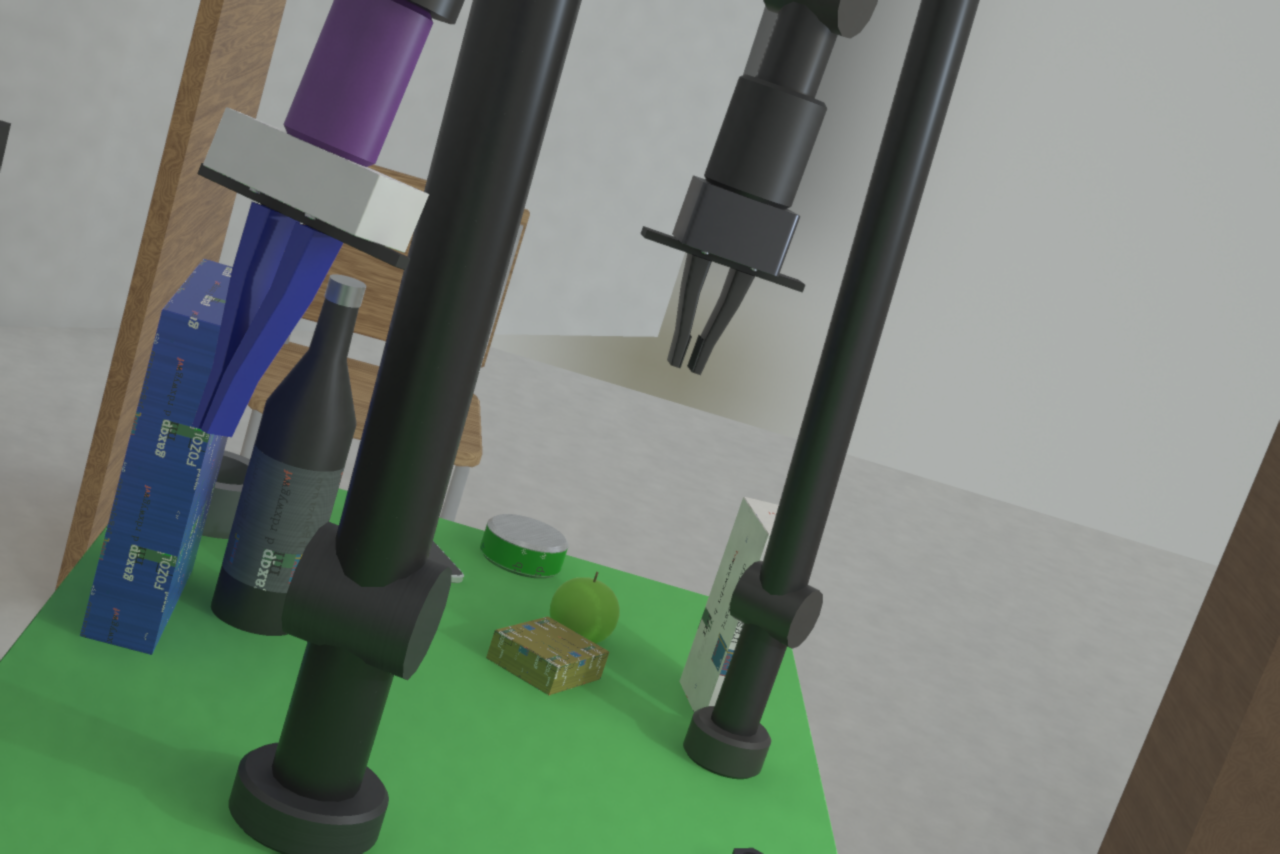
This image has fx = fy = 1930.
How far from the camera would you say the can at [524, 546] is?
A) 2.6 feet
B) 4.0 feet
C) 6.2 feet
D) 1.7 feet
C
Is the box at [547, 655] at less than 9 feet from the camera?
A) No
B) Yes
B
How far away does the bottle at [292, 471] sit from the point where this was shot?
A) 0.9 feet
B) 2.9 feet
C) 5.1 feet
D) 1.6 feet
C
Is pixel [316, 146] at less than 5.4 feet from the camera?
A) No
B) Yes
B
